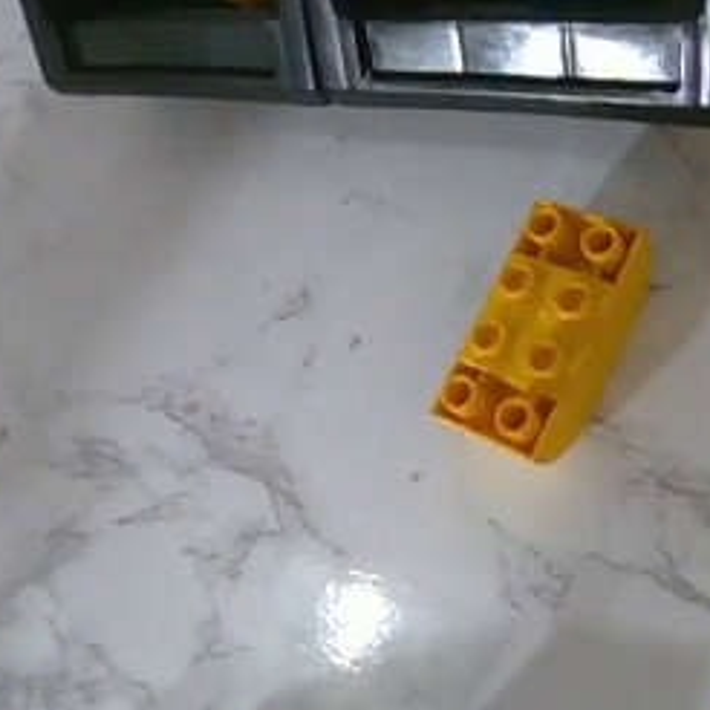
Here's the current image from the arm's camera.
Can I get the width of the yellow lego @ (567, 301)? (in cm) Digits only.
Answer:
3.4
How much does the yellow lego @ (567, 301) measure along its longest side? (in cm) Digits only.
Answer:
6.1
